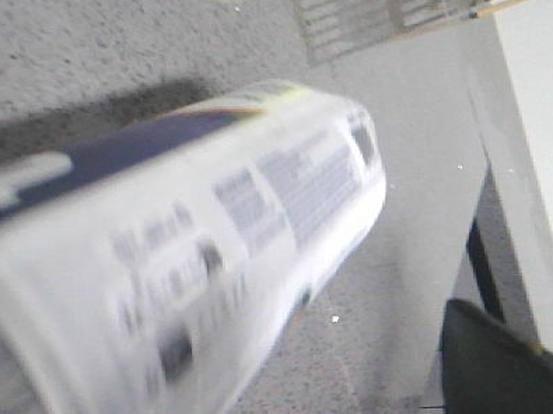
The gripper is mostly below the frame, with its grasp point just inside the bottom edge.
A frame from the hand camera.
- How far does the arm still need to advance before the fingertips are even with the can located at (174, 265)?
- 21 mm.
